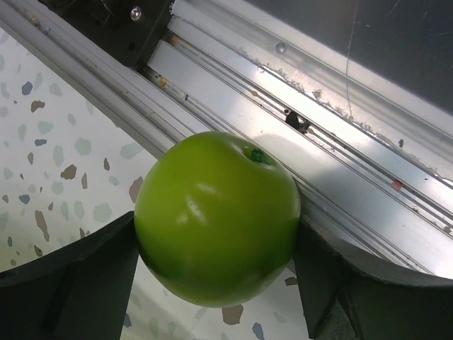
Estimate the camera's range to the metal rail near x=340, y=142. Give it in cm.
15.4 cm

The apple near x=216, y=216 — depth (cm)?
10.0 cm

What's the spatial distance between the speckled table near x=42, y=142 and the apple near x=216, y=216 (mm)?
227 mm

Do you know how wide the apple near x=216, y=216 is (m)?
0.074 m

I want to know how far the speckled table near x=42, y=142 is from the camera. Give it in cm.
24.9 cm

